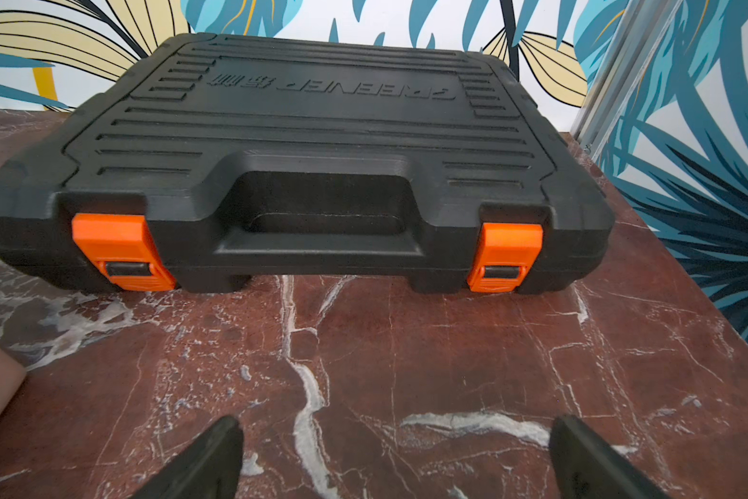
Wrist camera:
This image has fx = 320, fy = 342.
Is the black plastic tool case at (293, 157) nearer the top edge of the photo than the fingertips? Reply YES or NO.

YES

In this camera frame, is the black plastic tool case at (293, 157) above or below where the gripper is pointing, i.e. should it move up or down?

up

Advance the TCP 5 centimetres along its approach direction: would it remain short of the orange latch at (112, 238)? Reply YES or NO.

YES

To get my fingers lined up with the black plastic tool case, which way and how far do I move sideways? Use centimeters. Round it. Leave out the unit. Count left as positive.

7

